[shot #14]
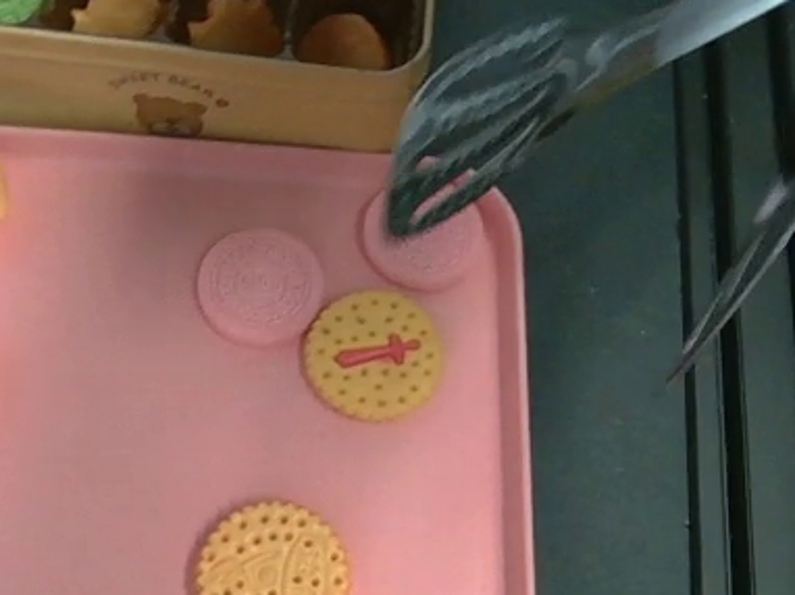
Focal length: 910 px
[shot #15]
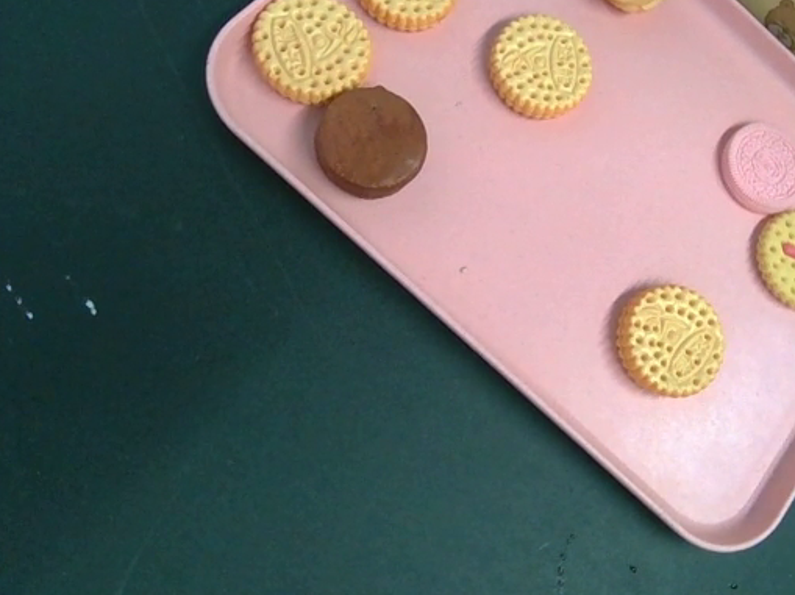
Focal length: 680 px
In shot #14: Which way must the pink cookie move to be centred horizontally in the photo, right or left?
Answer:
right
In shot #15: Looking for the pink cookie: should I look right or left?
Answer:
right
